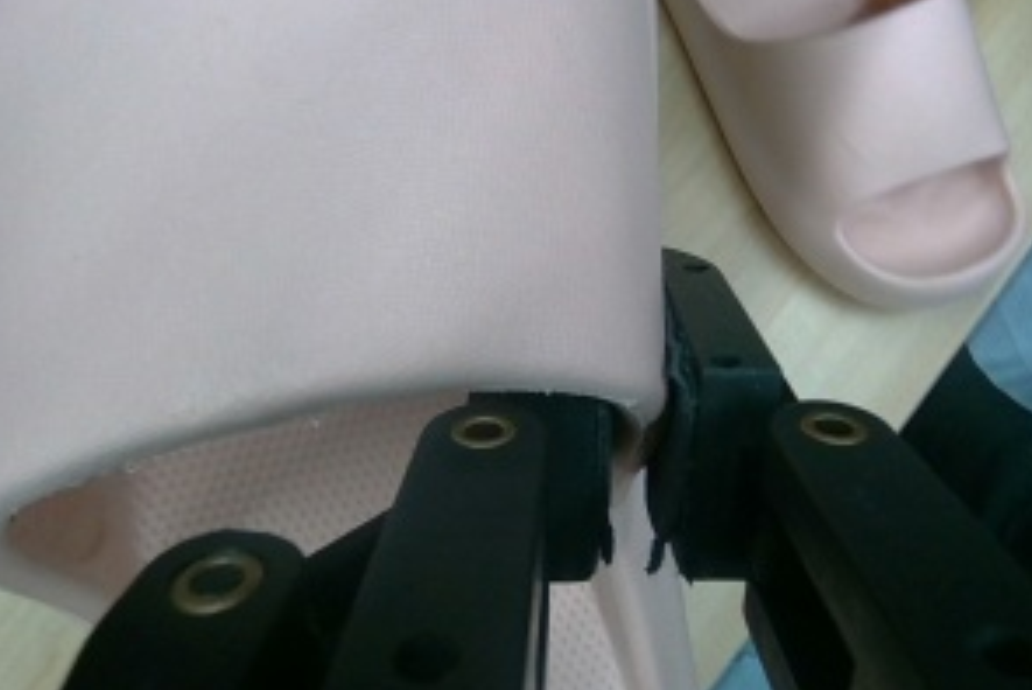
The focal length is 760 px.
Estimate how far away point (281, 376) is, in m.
0.08
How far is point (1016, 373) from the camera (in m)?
0.45
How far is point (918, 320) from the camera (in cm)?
37.5
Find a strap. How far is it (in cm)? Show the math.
Pixel: (855, 106)
Endpoints: (851, 28), (901, 185)
Apparent span = √((901 - 851)² + (185 - 28)²) = 165 px
Actual span ≈ 6.8 cm
Distance from the camera = focal length × actual span / apparent span = 760 × 6.8 / 165 = 31.3 cm
